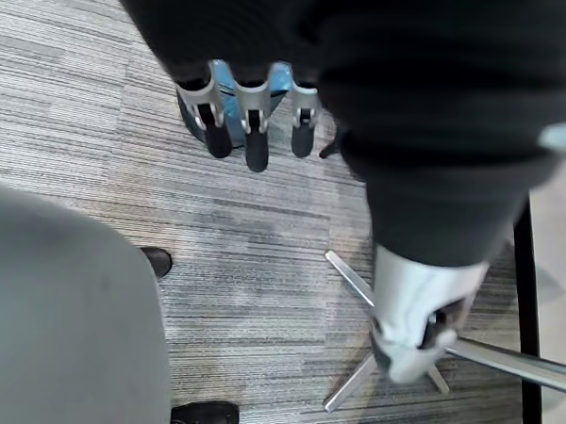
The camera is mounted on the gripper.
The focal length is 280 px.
**What's the range from the camera to the spot at (31, 9)?**
53.4 cm

**Quick one: the spot at (388, 410) or the spot at (6, 218), which is farther out from the camera?**
the spot at (388, 410)

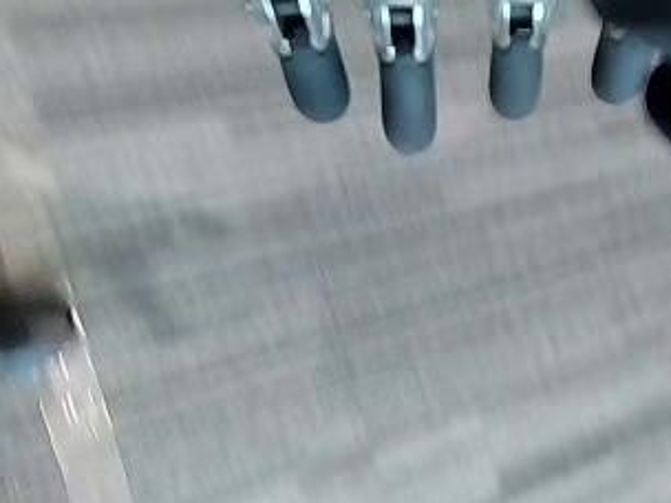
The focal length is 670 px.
**What's the range from the camera to the spot at (177, 7)?**
59.0 cm

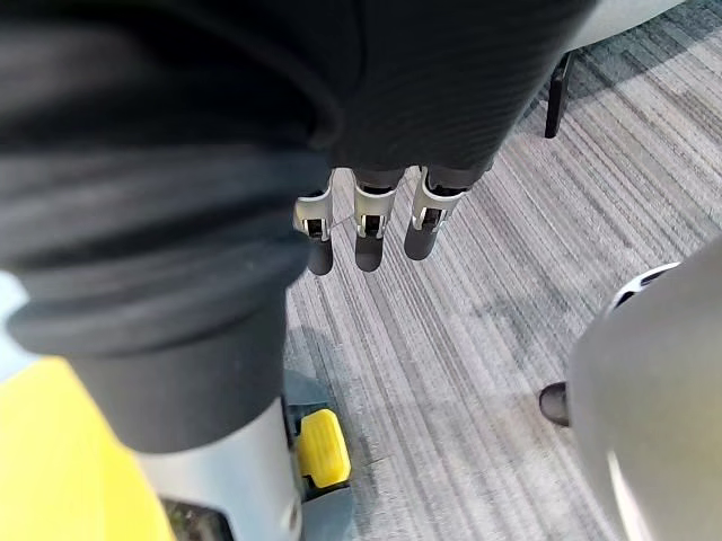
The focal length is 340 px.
**What's the range from the camera to the spot at (89, 236)?**
4.0 cm

